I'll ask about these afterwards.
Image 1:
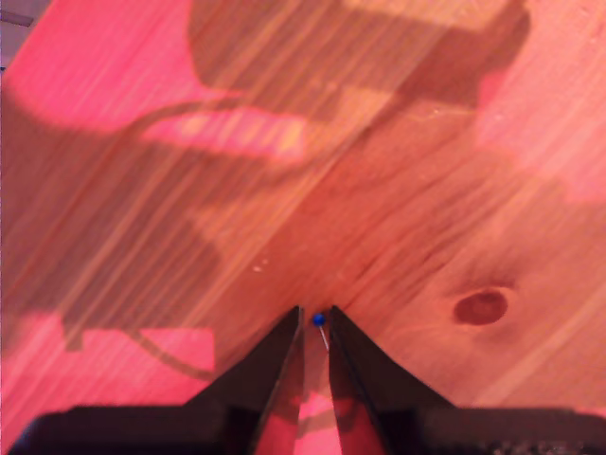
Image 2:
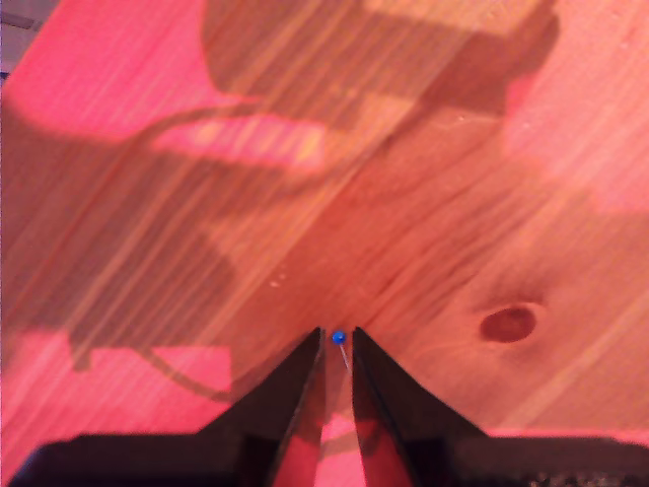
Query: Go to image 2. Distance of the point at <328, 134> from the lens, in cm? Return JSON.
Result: {"value_cm": 12.5}
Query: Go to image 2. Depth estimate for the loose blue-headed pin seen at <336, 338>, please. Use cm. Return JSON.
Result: {"value_cm": 13.6}
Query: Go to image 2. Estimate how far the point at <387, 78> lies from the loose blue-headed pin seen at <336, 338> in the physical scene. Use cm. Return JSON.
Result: {"value_cm": 7.4}
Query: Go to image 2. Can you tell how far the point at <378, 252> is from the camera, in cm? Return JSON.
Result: {"value_cm": 13.2}
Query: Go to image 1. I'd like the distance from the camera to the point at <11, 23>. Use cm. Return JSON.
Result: {"value_cm": 11.4}
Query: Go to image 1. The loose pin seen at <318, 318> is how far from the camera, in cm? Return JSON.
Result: {"value_cm": 13.3}
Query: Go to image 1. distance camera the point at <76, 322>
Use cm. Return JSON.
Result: {"value_cm": 13.4}
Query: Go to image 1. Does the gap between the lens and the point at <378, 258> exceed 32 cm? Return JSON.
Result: {"value": false}
